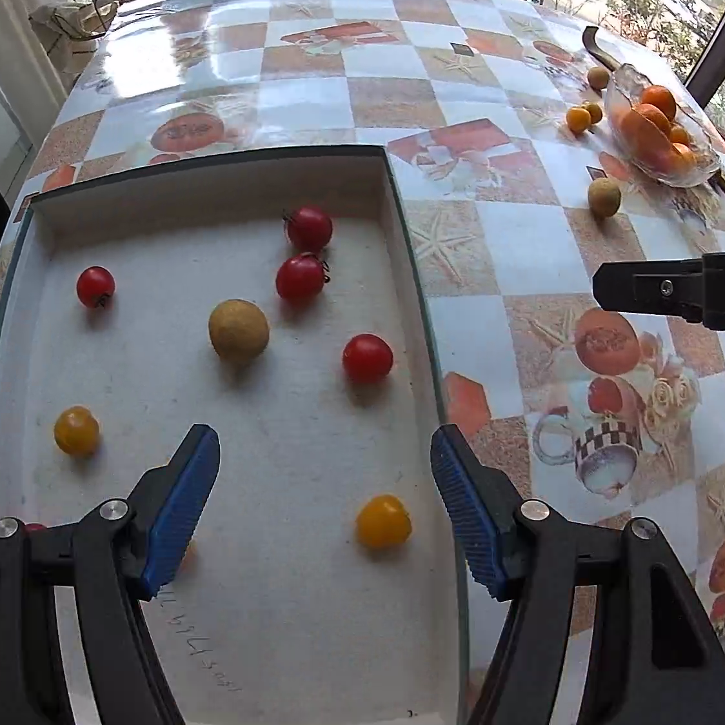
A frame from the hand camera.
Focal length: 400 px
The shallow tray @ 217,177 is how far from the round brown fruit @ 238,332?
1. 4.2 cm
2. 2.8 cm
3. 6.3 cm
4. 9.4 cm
4. 9.4 cm
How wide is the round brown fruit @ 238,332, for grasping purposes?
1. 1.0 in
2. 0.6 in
1. 1.0 in
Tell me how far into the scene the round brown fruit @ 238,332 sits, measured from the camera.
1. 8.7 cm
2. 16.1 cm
2. 16.1 cm
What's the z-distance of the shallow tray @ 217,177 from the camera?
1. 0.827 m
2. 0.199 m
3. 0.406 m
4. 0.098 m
2. 0.199 m
